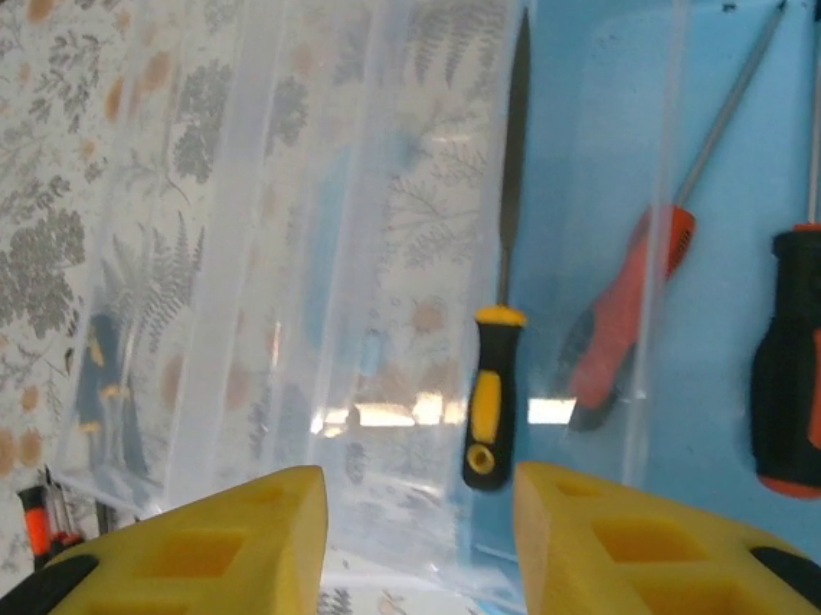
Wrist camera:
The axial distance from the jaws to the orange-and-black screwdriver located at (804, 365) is 94 mm.
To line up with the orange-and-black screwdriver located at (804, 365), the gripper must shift right.
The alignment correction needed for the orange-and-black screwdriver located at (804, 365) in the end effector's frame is 138 mm to the right and 39 mm down.
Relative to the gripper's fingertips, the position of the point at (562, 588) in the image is lower.
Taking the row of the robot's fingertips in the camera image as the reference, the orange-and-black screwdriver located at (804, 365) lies above it.
